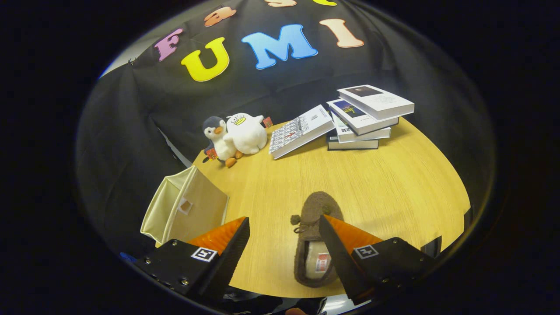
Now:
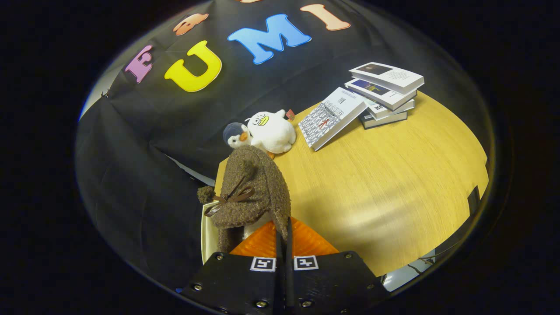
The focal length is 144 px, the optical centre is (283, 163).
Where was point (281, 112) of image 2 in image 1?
[260, 117]
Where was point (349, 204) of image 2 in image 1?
[279, 213]
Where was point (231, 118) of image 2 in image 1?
[221, 112]
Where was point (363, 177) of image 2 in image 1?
[302, 194]
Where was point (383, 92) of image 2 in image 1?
[356, 115]
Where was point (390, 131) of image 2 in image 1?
[352, 157]
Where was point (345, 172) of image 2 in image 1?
[288, 185]
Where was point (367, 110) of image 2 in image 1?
[334, 131]
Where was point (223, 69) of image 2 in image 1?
[229, 68]
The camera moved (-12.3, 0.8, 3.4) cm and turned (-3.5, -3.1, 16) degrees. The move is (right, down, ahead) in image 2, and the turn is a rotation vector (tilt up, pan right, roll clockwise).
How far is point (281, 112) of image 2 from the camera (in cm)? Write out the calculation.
In image 1: (260, 117)
Lens distortion: too large to triangulate
Depth by eye ≈ 54.5 cm
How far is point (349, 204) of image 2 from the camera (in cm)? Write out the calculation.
In image 1: (279, 213)
Lens distortion: too large to triangulate
Depth by eye ≈ 32.9 cm
